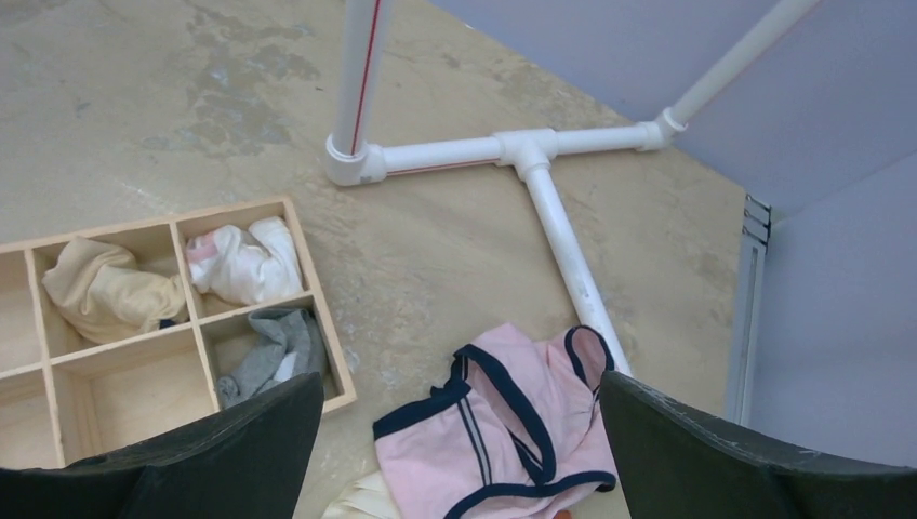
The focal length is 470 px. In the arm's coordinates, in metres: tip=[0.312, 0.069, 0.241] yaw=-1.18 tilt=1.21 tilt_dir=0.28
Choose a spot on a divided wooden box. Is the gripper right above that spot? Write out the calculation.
Divided wooden box: pixel (93, 397)
Going straight down, the gripper lands at: (368, 448)
Error right in the picture ≈ -0.182 m
Error up in the picture ≈ 0.026 m
Picture right, in the arm's axes = (cos(yaw), sin(yaw)) = (cos(-1.18), sin(-1.18)) = (0.381, -0.925)
Picture up, in the arm's axes = (-sin(yaw), cos(yaw)) = (0.925, 0.381)
Move = error right * picture right + error up * picture up = -0.182 * (0.381, -0.925) + 0.026 * (0.925, 0.381) = (-0.045, 0.178) m
New position = tip + move = (0.312, 0.069) + (-0.045, 0.178) = (0.267, 0.247) m
Distance to move = sqrt((-0.045)^2 + 0.178^2) = 0.184 m
Lined up (within 0.02 m)? 0.184 >= 0.02, so no
